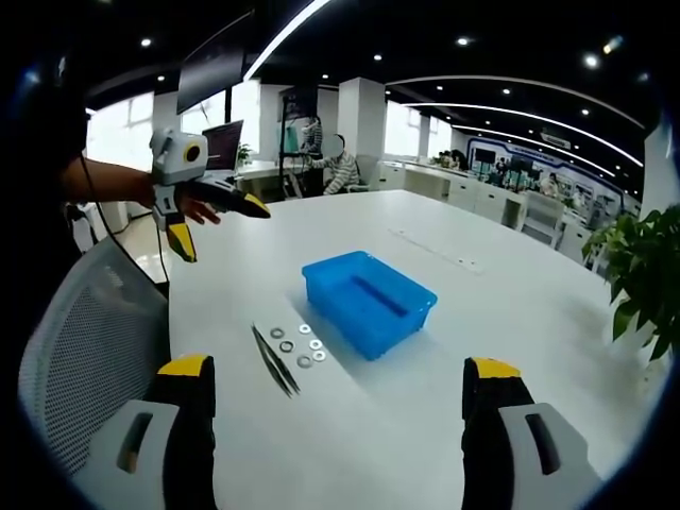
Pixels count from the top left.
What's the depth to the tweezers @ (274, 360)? Approx. 9.5 in.
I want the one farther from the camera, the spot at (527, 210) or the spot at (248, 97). The spot at (248, 97).
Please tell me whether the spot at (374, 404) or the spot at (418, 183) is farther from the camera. The spot at (418, 183).
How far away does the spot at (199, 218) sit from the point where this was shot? Approx. 11.9 in.
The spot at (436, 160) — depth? Approx. 181.7 in.
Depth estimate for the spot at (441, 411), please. Approx. 7.2 in.
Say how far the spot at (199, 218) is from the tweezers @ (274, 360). Approx. 9.7 in.
